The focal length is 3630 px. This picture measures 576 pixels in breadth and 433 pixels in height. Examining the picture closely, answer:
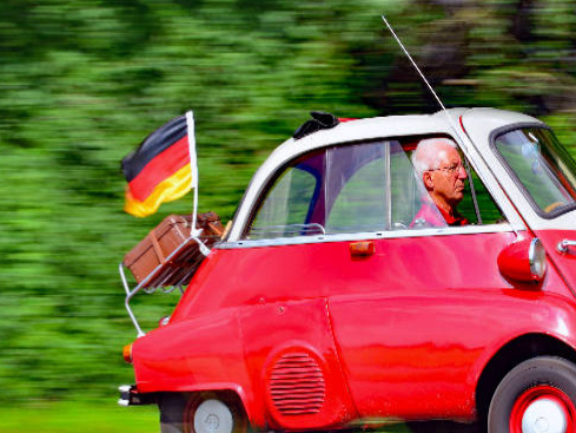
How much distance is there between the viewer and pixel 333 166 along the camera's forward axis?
17.7 m

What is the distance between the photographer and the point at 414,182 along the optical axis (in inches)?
681

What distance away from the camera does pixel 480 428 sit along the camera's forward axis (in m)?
17.0

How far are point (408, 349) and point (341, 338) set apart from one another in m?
0.42

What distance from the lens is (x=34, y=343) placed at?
84.1 ft

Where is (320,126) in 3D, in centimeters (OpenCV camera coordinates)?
(16, -44, 1798)

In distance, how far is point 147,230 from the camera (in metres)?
27.0

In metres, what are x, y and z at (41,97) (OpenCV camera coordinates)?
(-1.88, -0.91, 27.80)

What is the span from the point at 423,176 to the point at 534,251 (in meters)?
1.11

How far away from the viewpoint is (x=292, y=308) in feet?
56.4

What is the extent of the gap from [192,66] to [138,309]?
2.29 m

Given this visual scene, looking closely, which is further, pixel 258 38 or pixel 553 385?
pixel 258 38

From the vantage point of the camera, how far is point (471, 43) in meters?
27.6

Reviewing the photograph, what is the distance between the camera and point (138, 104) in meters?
27.6

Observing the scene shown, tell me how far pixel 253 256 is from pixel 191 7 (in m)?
10.6

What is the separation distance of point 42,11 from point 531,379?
12.4 meters

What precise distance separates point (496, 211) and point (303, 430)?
4.55 feet

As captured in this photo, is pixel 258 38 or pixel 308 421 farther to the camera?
pixel 258 38

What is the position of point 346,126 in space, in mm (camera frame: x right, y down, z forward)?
(287, -437, 17722)

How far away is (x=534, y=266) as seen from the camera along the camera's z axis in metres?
16.3
